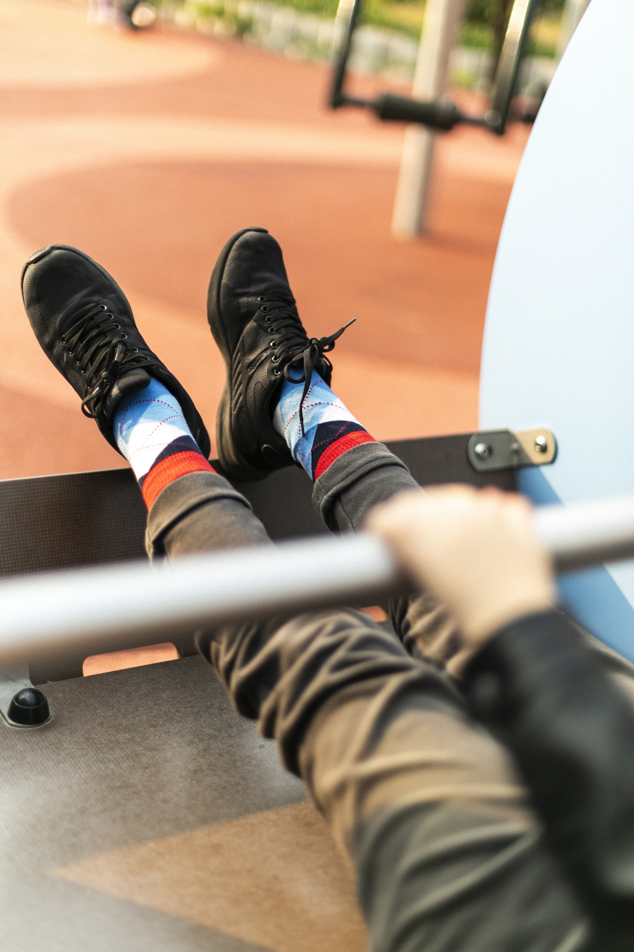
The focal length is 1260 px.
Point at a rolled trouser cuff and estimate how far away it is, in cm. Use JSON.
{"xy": [185, 504], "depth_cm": 107.6}
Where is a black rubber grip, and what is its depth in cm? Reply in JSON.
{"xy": [417, 110], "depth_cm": 182.0}
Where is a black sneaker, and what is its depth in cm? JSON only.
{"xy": [259, 350], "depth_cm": 136.5}
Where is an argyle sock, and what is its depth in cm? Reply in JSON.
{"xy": [156, 439], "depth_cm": 121.5}
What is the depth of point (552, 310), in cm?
145.5
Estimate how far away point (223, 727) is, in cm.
123.2
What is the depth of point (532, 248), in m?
1.480
